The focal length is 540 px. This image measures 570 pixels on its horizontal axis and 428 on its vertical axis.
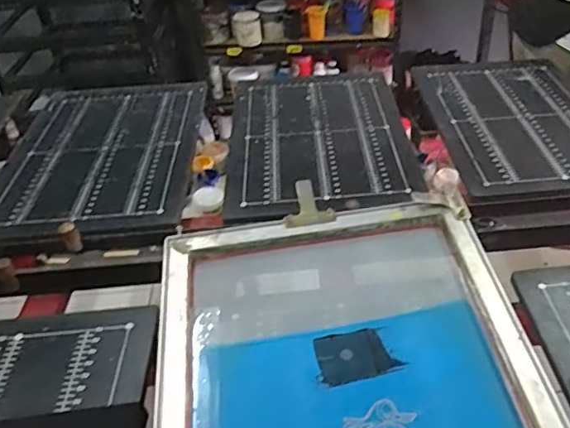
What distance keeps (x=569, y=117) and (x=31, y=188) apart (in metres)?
1.232

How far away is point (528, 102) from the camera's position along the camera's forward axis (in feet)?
4.290

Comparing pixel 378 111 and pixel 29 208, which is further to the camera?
pixel 378 111

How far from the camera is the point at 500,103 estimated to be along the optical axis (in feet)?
4.328

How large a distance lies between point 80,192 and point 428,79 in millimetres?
914

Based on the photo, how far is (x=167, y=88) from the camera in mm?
1548

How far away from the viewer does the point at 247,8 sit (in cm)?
244.7

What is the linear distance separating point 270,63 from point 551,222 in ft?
6.428

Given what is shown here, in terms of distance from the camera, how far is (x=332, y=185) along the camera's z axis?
109.6 centimetres

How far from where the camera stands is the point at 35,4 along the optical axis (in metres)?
2.605

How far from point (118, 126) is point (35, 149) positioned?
0.641 ft

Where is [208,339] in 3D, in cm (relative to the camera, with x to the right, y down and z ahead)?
(-10.1, 17.1, 75.3)

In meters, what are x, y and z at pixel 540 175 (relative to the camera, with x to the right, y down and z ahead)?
(0.528, -0.080, 1.067)

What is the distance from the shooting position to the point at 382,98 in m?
1.425

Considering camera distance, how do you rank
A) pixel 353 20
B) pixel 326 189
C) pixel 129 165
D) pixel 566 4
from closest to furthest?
pixel 326 189
pixel 129 165
pixel 566 4
pixel 353 20

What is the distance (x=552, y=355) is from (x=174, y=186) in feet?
2.558

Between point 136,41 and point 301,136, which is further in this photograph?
point 136,41

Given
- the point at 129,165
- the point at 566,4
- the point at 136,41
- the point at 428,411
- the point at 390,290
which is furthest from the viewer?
the point at 136,41

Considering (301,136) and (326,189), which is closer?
(326,189)

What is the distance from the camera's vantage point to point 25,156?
134.2cm

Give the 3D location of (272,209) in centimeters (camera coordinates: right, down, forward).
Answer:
(-2.2, -1.0, 106.7)

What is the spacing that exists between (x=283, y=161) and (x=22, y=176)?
1.881 feet

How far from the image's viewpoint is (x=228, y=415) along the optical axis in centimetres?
66.8
